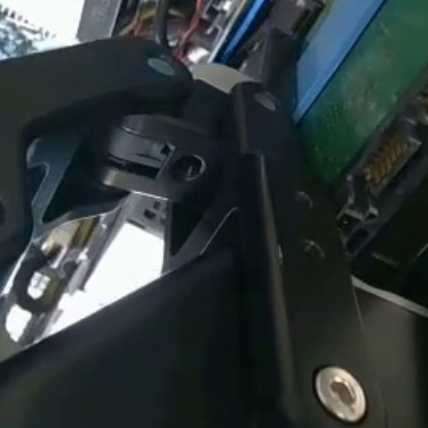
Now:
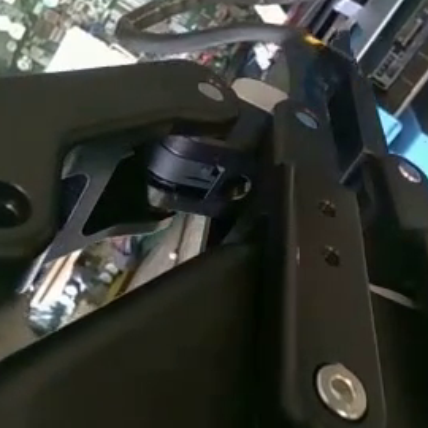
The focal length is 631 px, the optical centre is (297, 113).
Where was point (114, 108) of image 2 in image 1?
on the gripper
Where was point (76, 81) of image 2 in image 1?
on the gripper
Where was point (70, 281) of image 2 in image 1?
hidden
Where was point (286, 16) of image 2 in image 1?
out of view
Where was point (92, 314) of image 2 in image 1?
on the gripper
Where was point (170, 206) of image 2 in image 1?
on the gripper
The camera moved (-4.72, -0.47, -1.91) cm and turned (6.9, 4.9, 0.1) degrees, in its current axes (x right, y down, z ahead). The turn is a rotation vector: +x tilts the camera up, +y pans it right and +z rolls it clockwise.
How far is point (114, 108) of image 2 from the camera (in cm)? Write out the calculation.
In image 1: it moves with the camera, so can't triangulate
Depth by eye ≈ 9.6 cm
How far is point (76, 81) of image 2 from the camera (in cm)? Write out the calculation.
In image 1: it moves with the camera, so can't triangulate
Depth by eye ≈ 9.6 cm
